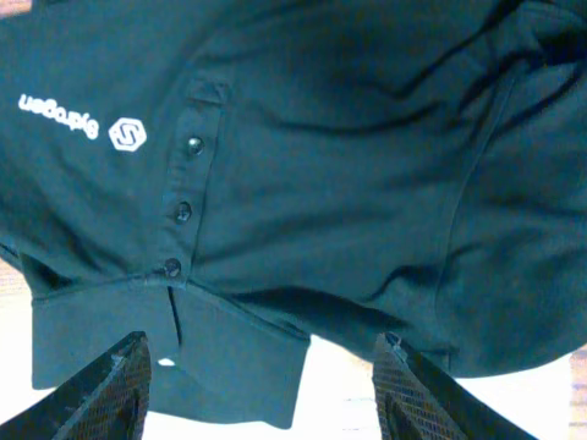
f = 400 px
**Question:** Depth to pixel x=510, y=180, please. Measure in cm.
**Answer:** 26.4

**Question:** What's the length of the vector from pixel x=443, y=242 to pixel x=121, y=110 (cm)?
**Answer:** 23.7

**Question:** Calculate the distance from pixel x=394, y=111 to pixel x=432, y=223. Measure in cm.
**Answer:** 7.8

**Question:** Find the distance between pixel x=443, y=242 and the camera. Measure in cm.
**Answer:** 26.7

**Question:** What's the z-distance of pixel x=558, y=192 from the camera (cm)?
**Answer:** 25.7

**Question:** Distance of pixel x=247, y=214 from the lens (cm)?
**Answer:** 27.4

